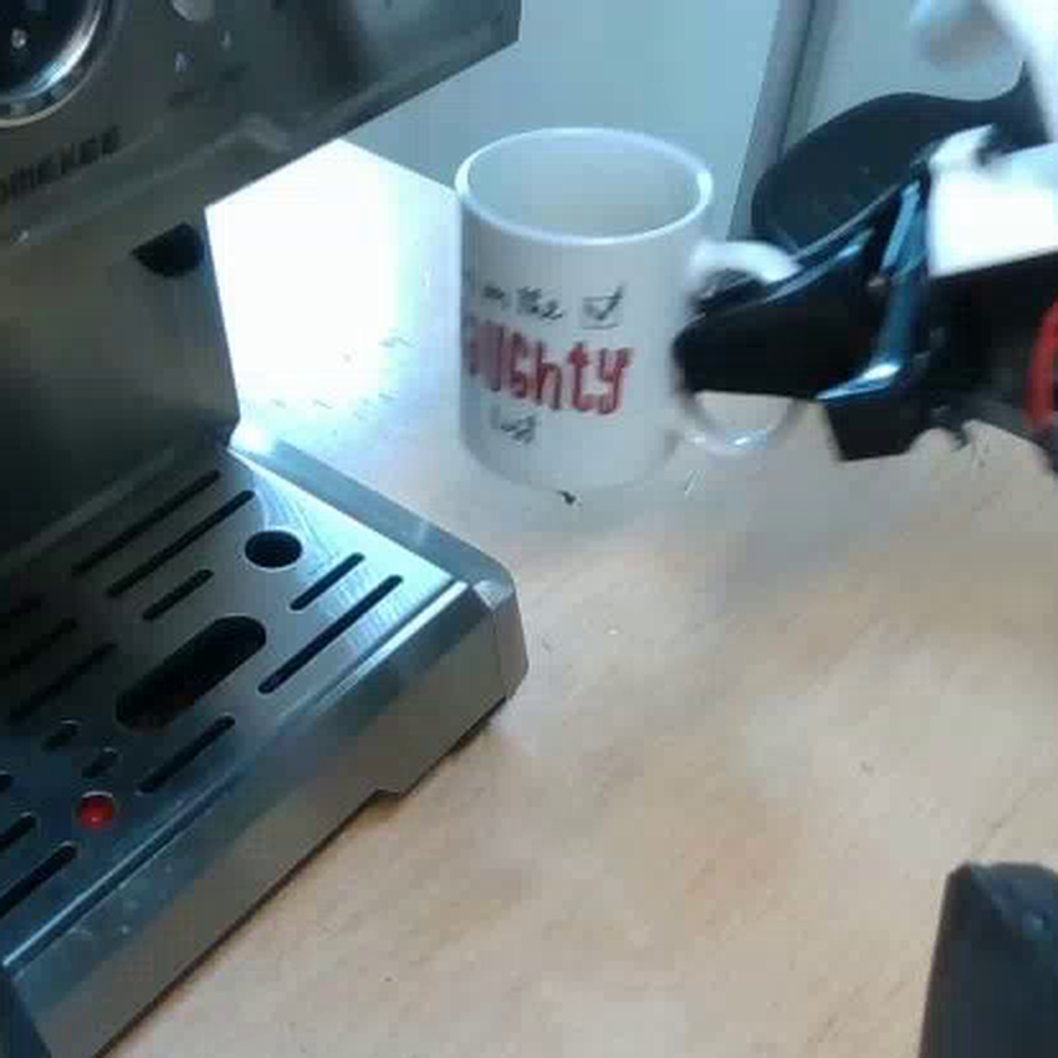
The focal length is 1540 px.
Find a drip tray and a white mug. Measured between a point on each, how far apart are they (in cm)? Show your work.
Drip tray: at (152, 709), depth ≈ 44.9 cm
White mug: at (589, 256), depth ≈ 46.0 cm
Gap across the image ≈ 18.5 cm
Depth gap = 46.0 − 44.9 = 1.1 cm
Distance = √(gap across the image² + depth gap²) = √(18.5² + 1.1²) = 18.5 cm
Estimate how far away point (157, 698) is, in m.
0.452
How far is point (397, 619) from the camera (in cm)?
47.5
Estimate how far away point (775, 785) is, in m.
0.514
